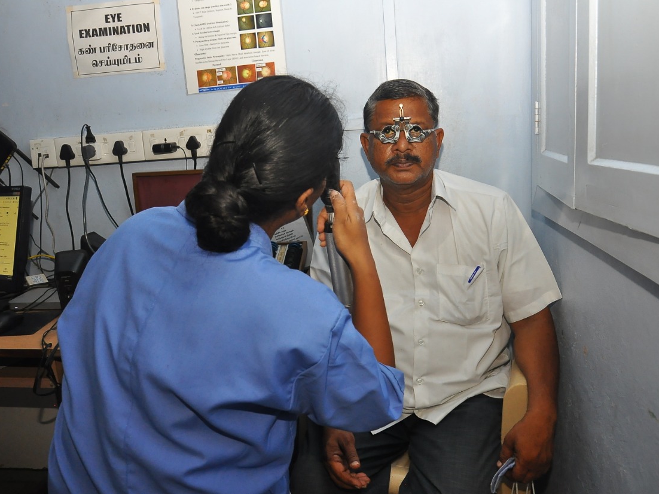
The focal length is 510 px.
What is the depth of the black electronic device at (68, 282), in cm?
184.3
